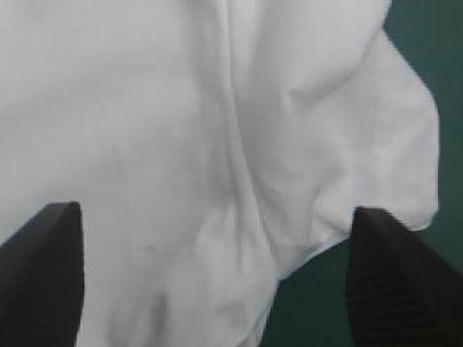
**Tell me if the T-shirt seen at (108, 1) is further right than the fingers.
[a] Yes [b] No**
[b]

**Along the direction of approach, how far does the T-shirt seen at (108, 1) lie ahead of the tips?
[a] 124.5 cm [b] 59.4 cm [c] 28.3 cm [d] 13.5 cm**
[d]

